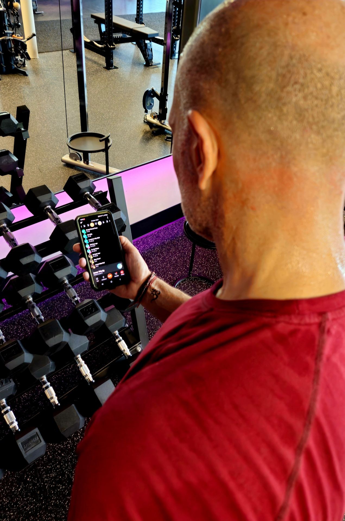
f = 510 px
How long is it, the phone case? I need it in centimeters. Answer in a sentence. In real life, the phone case is about 14.6 centimeters long.
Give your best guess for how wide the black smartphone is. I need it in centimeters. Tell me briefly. The true width of the black smartphone is 7.2 centimeters.
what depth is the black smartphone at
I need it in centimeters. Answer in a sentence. The photo places the black smartphone at a depth of 97.6 centimeters.
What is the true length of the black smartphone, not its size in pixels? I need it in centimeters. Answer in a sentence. Measured end to end, the black smartphone is approximately 14.9 centimeters.
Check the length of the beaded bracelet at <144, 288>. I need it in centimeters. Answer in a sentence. Tip to tip, the beaded bracelet at <144, 288> measures about 7.0 centimeters.
